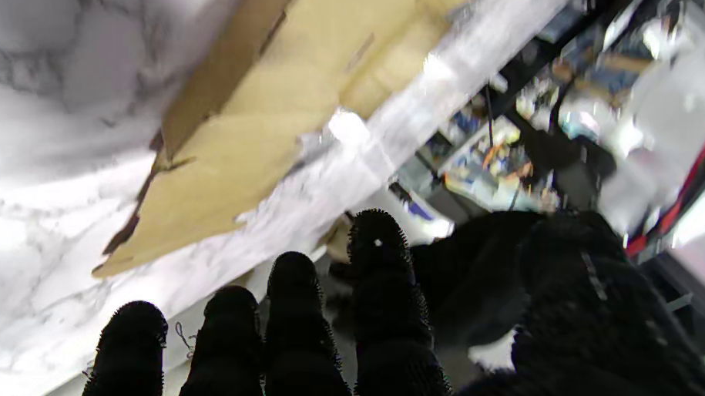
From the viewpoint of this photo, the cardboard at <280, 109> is 10.4 inches away.
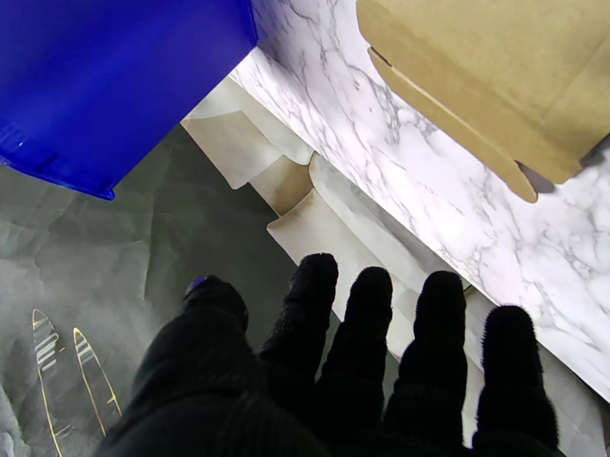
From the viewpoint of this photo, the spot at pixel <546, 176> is 7.1 inches away.
